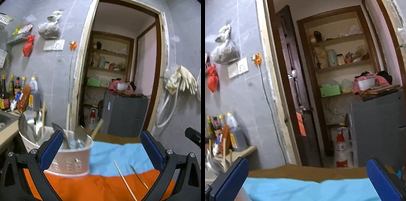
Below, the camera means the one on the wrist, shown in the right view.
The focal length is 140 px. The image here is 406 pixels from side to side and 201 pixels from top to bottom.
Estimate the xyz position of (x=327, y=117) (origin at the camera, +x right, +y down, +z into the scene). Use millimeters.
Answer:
(306, 232, 1983)

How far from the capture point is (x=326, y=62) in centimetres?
190.8

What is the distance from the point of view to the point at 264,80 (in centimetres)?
75.8

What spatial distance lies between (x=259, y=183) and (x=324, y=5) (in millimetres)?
2199

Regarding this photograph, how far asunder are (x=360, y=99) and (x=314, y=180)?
0.808m

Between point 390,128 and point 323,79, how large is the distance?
4.099ft

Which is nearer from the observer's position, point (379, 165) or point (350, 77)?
point (379, 165)

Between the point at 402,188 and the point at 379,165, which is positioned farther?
the point at 379,165

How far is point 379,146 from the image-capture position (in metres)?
0.941

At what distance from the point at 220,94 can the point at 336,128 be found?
1558 mm

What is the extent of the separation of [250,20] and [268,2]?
18.7 cm

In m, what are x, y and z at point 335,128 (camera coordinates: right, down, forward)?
(0.429, 0.397, 1.951)

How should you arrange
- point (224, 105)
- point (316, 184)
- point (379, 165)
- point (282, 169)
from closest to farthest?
point (379, 165) → point (316, 184) → point (282, 169) → point (224, 105)

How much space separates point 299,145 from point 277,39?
0.671 m

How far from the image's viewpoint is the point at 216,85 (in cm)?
85.3

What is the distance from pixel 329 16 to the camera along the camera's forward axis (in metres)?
1.767

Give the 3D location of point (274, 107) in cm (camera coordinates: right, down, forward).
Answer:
(-16.8, 3.6, 76.2)

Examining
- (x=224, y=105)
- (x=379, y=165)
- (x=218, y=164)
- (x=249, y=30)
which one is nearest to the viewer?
(x=379, y=165)

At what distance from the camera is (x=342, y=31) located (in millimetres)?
1837

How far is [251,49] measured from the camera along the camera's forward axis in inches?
30.00

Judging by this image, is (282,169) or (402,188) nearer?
(402,188)

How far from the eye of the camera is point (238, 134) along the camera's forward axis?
770 millimetres

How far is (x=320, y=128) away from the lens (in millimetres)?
1934
